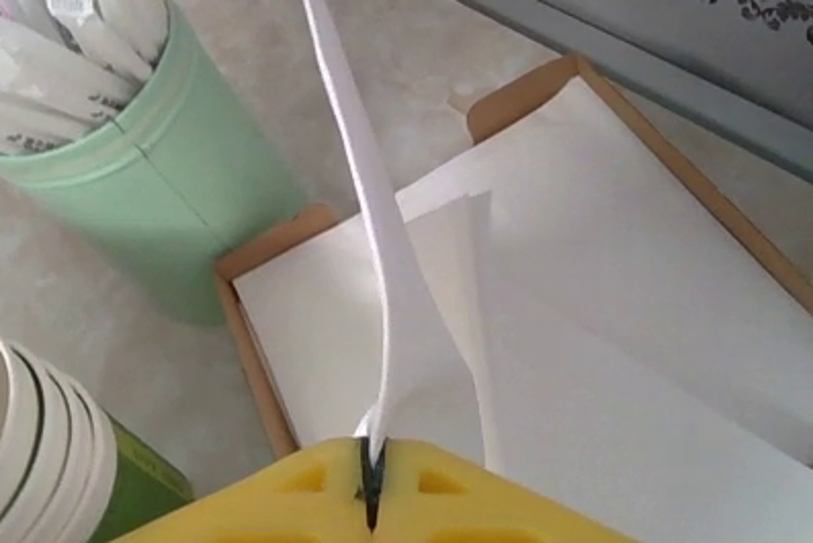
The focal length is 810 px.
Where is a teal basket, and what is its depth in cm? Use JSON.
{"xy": [177, 181], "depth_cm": 34.9}
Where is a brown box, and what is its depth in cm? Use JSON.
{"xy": [537, 89], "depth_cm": 39.5}
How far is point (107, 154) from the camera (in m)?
0.319
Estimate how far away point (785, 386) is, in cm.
28.3
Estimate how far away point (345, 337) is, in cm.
35.7
